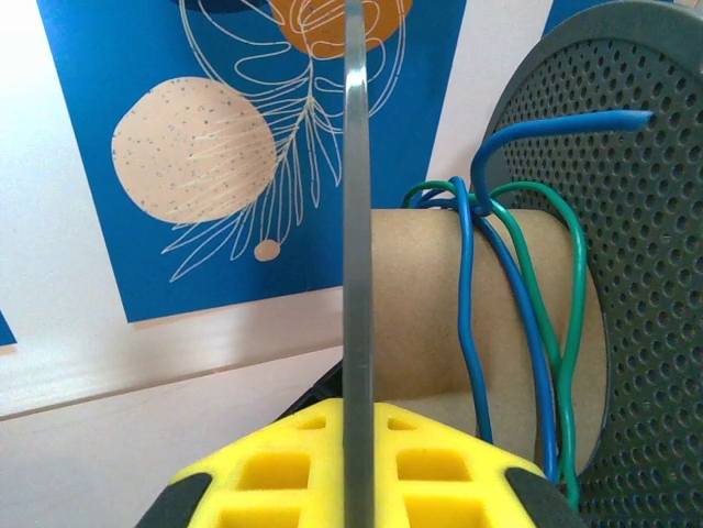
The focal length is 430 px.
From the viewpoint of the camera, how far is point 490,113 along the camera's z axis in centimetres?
58.8

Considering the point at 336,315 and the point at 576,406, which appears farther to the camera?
the point at 336,315

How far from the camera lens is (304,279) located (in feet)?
2.120

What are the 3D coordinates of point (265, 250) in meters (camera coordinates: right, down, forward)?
(-0.118, -0.018, 0.586)

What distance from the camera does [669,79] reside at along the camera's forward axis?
9.3cm

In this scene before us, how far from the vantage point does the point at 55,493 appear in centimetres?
51.6

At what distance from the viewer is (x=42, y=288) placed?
1.636 ft

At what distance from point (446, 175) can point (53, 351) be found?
1.909ft

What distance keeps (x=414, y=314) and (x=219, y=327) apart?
574 mm

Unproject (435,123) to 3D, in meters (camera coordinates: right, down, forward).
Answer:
(0.109, -0.183, 0.566)

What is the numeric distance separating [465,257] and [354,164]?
6.3 centimetres

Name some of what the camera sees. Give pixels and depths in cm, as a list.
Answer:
- spool (417, 308): 11.2 cm

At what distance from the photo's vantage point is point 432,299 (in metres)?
0.113

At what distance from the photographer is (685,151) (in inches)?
3.51

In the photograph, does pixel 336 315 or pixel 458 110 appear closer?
pixel 458 110

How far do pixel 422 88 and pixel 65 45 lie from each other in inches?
14.61

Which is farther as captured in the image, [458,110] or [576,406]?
[458,110]

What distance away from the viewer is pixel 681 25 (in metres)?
0.090
